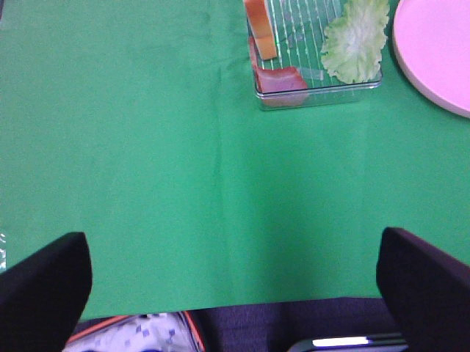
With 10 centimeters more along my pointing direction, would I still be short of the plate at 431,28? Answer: yep
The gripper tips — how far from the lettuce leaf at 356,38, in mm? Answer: 378
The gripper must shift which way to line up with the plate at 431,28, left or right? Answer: right
